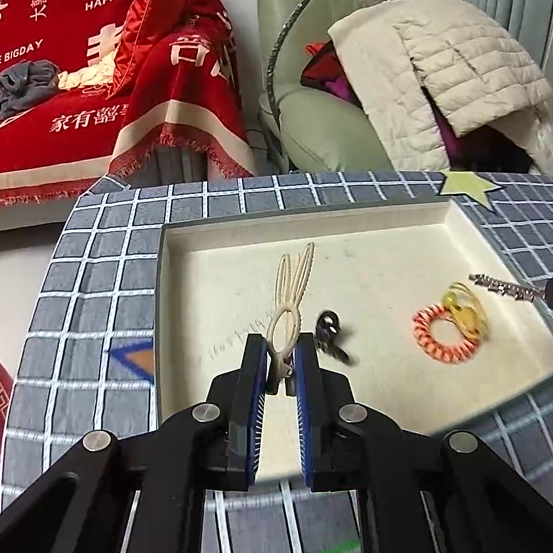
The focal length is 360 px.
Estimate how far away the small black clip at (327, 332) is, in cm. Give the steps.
Actual size ≈ 3.5 cm
Endpoints: (321, 311), (336, 359)
Size in the image = √((336 - 321)² + (359 - 311)²) = 50 px
Depth = focal length × actual size / size in the image = 360 × 3.5 / 50 = 25.2 cm
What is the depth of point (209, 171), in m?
0.94
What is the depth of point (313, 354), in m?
0.11
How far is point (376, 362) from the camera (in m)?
0.24
